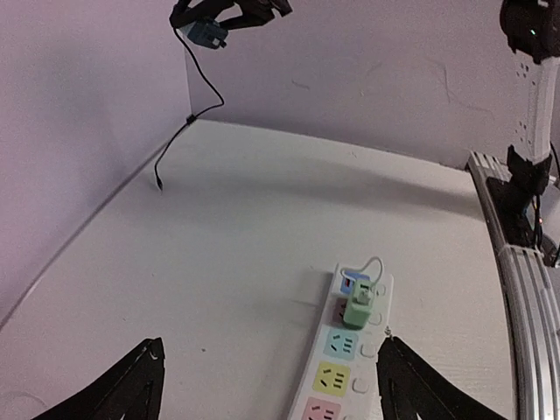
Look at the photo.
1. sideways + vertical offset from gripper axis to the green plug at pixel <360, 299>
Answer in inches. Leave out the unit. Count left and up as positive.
[-3.7, -5.0]
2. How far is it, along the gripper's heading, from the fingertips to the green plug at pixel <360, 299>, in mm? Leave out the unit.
160
